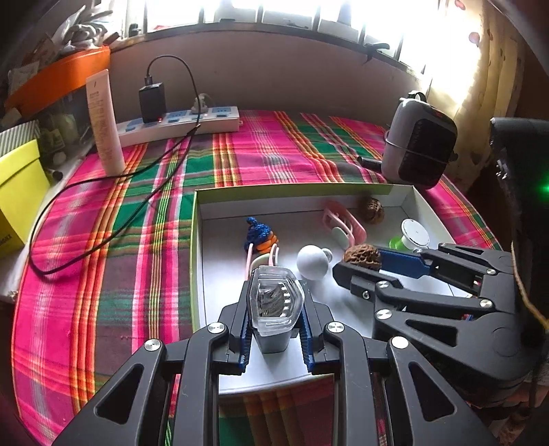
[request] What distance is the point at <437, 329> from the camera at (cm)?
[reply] 6.3 centimetres
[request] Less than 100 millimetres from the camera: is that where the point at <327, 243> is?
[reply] no
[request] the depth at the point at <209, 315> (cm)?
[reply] 13.1 centimetres
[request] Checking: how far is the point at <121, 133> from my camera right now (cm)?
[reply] 25.9 centimetres
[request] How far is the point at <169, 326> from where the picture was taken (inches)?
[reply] 4.8 inches
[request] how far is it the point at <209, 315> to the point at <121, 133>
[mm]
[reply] 337 millimetres
